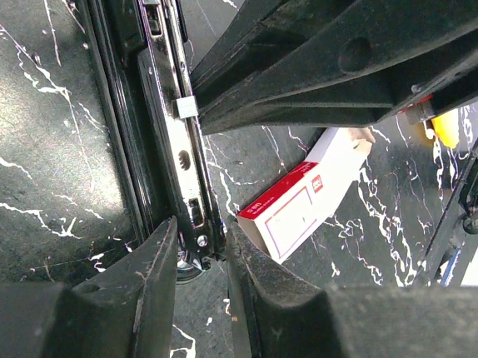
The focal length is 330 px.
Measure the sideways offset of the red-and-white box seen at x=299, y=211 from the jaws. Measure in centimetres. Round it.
6 centimetres right
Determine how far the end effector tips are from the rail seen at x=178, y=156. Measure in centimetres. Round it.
4 centimetres
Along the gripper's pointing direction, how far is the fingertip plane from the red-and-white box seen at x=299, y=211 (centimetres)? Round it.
4 centimetres
